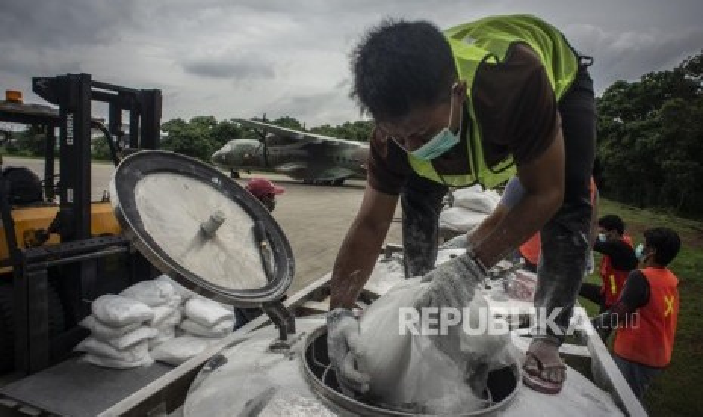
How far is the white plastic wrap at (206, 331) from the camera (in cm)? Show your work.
Opposite edges: (178, 327), (233, 328)
Real size ~ 39.4 cm
Size in the image = sqrt((233 - 178)**2 + (328 - 327)**2) = 55 px
Focal length ~ 510 px
Distance = focal length * real size / size in the image = 510 * 39.4 / 55 = 365.3 cm
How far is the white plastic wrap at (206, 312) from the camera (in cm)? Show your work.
Opposite edges: (186, 300), (233, 319)
Real size ~ 36.0 cm
Size in the image = sqrt((233 - 186)**2 + (319 - 300)**2) = 51 px
Distance = focal length * real size / size in the image = 510 * 36.0 / 51 = 360.0 cm
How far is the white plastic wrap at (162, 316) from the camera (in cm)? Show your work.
Opposite edges: (148, 323), (180, 316)
Real size ~ 22.7 cm
Size in the image = sqrt((180 - 148)**2 + (323 - 316)**2) = 33 px
Distance = focal length * real size / size in the image = 510 * 22.7 / 33 = 350.8 cm
